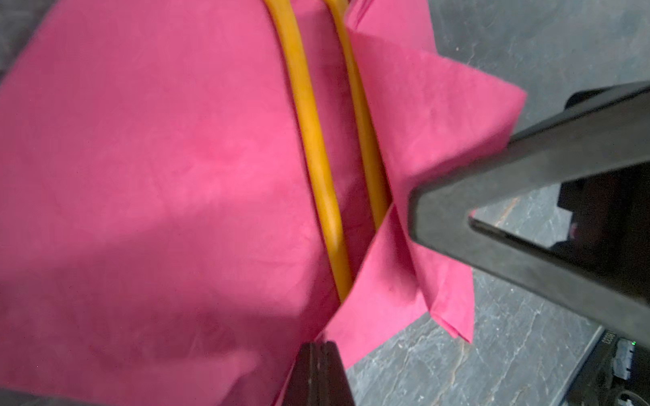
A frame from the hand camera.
How much distance lies between the utensils near (314, 139) and the napkin near (135, 181), point to point? Answer: 0.056 m
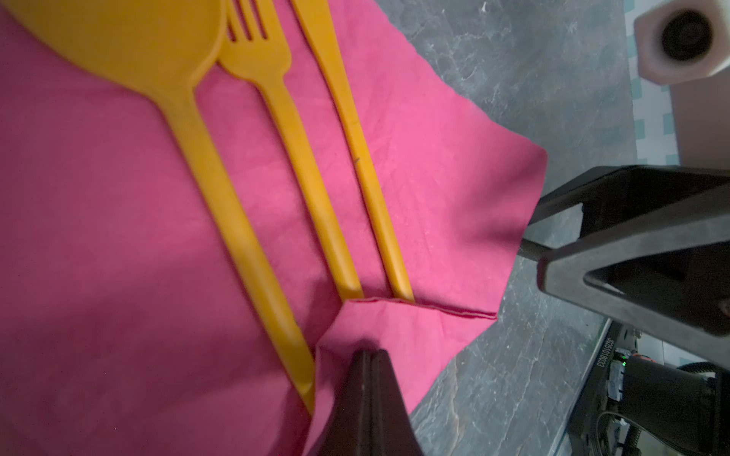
How much distance lies between the thin hot-pink paper napkin near (434, 178) and point (483, 426), point to point? Answer: 0.141 m
